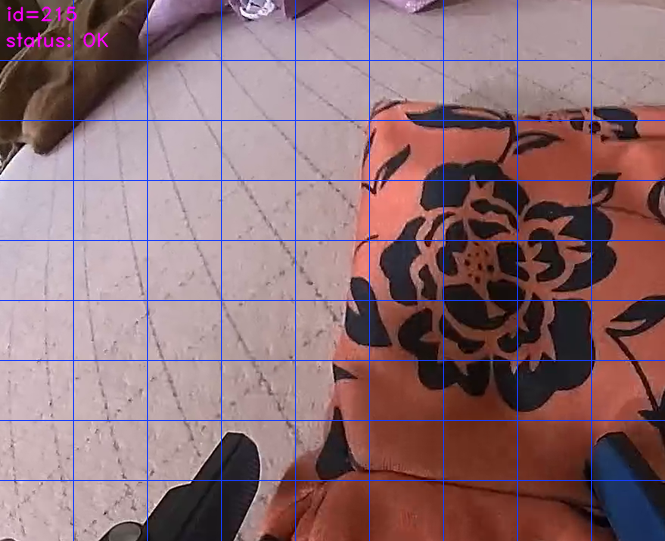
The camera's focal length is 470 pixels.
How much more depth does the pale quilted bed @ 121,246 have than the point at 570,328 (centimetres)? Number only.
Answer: 13.0
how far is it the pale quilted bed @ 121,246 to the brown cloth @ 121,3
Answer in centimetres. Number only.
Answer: 32.1
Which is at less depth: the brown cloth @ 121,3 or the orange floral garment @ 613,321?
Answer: orange floral garment
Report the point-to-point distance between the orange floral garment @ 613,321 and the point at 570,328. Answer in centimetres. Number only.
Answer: 1.3
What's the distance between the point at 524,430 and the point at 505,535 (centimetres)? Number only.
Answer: 2.9
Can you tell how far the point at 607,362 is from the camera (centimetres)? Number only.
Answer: 10.4
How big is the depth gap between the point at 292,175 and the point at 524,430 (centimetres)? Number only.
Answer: 12.8
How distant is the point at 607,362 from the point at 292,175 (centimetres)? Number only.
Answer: 17.3
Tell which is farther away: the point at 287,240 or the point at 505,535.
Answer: point at 287,240
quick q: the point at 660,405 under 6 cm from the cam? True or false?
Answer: False
